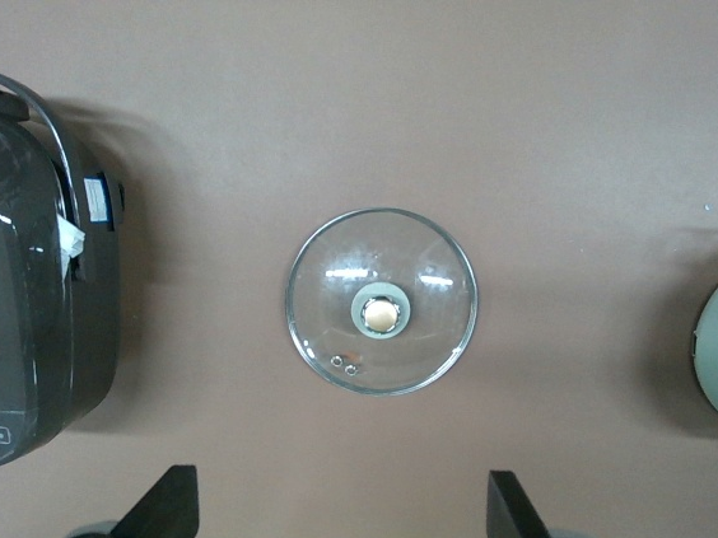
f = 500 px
Work out how far the lid at (383,291) is from the camera's viewpoint. -> About 58.0cm from the camera.
Tell me if the lid at (383,291) is wider than 47cm. -> no
